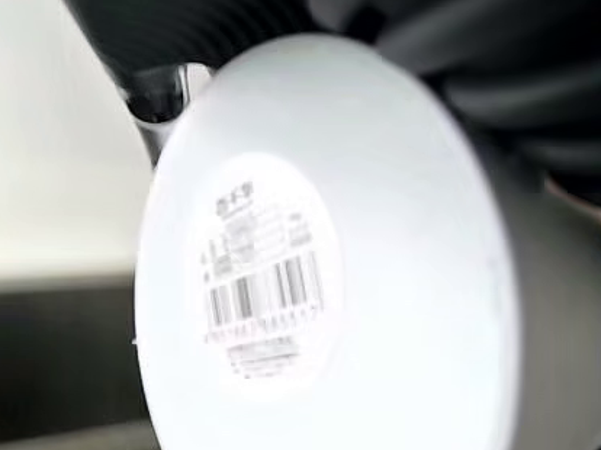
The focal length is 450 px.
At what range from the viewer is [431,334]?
0.176 ft

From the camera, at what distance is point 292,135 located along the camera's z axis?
0.070 meters

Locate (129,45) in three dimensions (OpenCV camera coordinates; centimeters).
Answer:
(-2.8, -3.0, 8.3)

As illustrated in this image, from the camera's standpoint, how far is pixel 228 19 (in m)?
0.073

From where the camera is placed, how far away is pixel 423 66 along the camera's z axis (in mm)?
60

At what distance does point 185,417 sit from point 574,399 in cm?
6.8

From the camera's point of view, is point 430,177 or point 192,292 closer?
point 430,177

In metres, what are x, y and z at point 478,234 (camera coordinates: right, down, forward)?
(0.020, 0.001, 0.052)

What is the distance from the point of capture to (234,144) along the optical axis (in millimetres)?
78

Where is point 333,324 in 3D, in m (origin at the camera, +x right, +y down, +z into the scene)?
(0.005, 0.014, 0.064)

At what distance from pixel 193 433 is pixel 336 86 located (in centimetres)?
6.6

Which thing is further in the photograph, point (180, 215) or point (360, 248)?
point (180, 215)

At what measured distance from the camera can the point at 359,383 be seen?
61mm

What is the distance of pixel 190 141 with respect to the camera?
0.284 feet

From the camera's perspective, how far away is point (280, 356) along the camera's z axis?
71mm

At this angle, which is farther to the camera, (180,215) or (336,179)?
(180,215)

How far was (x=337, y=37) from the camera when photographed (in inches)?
2.72

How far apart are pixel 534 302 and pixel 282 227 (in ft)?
0.120

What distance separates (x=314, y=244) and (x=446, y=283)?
0.068ft

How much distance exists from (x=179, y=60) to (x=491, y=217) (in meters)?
0.059

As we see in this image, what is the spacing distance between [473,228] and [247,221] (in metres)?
0.037
